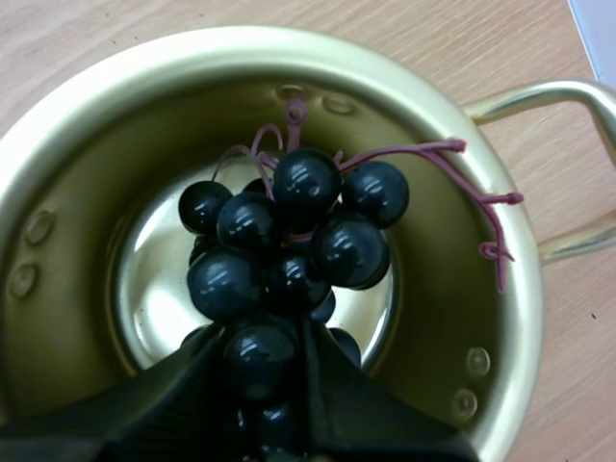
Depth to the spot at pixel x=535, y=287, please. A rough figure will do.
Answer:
I'd say 11 cm.
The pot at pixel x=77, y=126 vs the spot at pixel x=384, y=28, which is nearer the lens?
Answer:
The pot at pixel x=77, y=126 is the nearer one.
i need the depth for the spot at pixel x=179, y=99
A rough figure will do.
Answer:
Roughly 10 cm from the viewpoint.
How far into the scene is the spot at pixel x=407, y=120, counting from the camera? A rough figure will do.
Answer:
Estimated at 10 cm.
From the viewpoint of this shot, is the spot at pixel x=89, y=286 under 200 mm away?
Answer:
Yes.
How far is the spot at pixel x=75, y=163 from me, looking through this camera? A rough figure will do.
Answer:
Estimated at 9 cm.
